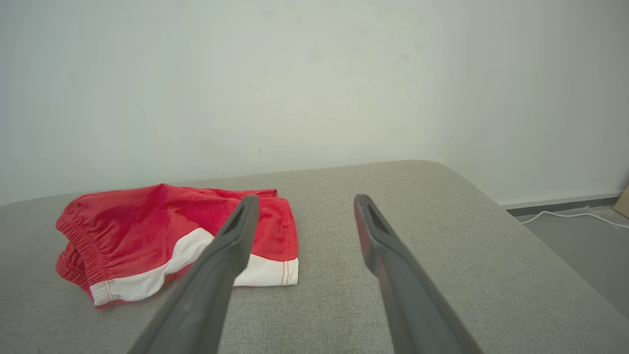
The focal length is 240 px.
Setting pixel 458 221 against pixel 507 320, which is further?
pixel 458 221

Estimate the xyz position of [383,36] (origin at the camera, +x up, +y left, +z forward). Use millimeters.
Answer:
(308, -156, 528)

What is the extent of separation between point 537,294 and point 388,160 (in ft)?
1.51

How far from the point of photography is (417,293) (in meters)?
0.06

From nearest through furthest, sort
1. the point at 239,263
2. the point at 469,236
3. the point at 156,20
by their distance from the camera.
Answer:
the point at 239,263, the point at 469,236, the point at 156,20

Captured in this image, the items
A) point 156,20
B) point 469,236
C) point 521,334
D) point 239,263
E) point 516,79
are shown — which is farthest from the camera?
point 516,79

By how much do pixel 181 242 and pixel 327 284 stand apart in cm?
16.9

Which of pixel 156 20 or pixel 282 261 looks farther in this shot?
pixel 156 20

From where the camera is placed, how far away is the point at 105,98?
547 millimetres

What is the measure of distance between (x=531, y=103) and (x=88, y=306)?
0.98 meters

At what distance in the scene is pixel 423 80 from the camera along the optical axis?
0.58m

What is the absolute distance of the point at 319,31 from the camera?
1.690ft

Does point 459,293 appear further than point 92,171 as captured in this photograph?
No

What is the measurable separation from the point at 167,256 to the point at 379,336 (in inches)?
9.49

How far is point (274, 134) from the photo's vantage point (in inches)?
24.29

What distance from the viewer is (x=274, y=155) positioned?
2.114 ft

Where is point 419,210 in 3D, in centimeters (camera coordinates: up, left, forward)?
(-5.4, -16.5, 37.0)

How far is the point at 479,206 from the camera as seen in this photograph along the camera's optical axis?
1.274 ft

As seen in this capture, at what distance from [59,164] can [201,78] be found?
18.51 inches

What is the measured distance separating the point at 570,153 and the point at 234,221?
1.04 meters

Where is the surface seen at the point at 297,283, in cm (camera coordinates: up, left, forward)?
(-12.0, 1.7, 26.7)

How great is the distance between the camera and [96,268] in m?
0.24

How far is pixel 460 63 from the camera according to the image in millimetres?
566
